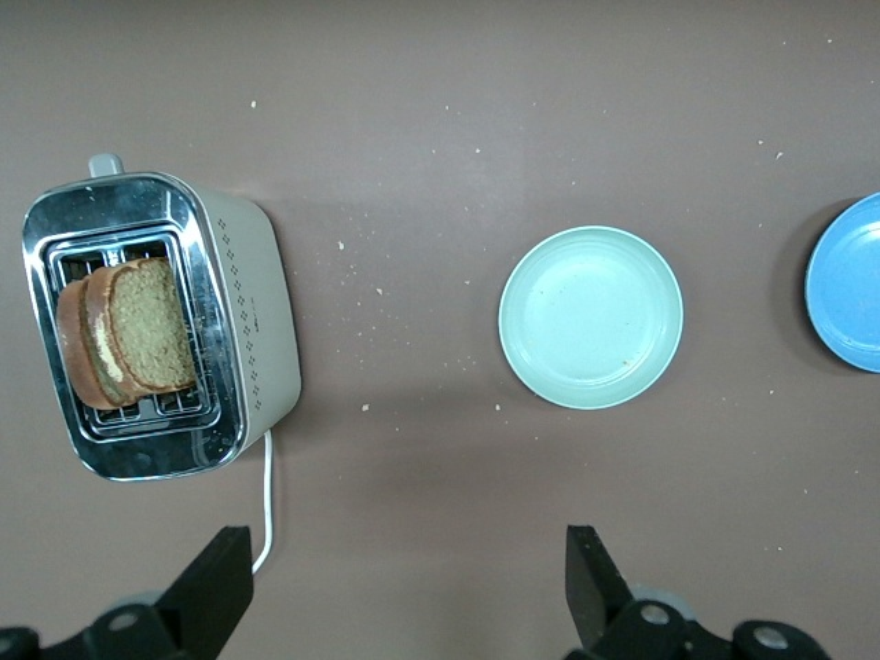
**Fingertips: closer than 20 centimetres to the toaster near <117, 216>? Yes or no?**
No

**If the end effector should aim straight at the bread slice near <132, 303>, what in-plane move is needed? Answer in cm.**
Left by 22.5 centimetres and up by 6.6 centimetres

**How far does the hand have to reach forward to get level with the bread slice near <132, 303>? Answer in cm.**
Roughly 24.0 centimetres

